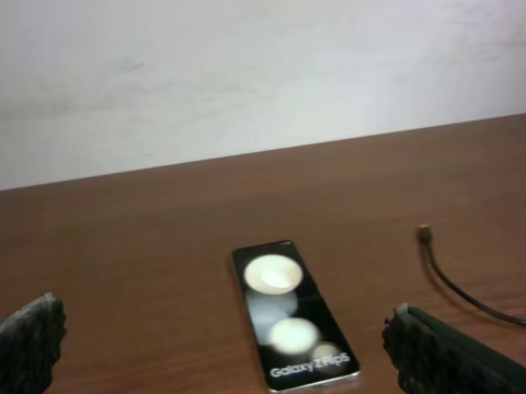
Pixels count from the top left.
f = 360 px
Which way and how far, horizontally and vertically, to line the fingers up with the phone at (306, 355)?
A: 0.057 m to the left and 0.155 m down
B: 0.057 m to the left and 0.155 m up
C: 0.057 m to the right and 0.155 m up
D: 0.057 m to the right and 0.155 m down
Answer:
D
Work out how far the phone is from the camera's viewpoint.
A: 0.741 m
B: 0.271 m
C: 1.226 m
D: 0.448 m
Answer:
B
